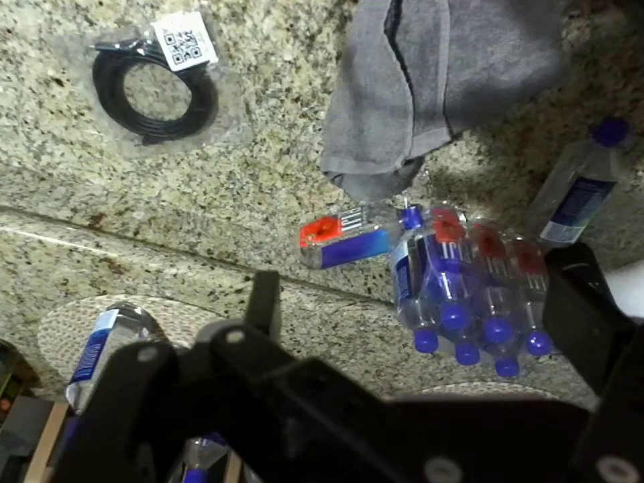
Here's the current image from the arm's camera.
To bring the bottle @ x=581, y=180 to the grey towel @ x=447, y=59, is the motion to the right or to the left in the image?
Left
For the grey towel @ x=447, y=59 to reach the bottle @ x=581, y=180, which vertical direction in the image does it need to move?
Down
